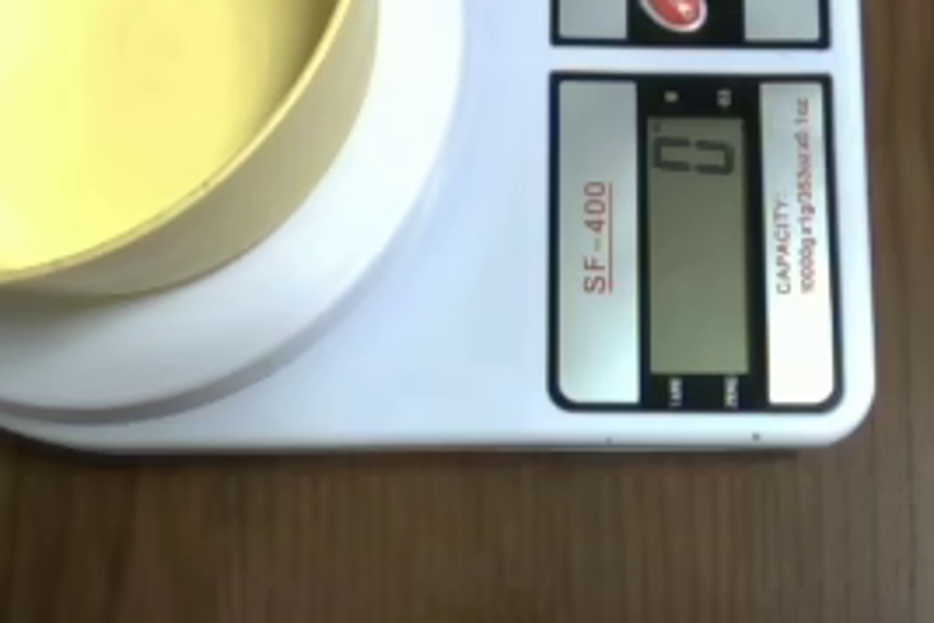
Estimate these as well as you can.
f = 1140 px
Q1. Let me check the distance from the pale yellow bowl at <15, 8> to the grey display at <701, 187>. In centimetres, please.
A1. 13.7 cm.

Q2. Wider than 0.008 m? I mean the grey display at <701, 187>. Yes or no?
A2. Yes.

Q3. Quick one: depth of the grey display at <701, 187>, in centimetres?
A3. 22.2 cm.

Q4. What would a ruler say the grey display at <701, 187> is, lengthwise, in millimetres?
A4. 51 mm.

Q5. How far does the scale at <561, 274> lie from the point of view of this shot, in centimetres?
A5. 21.8 cm.

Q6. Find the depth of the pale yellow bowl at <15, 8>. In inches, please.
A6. 8.6 in.

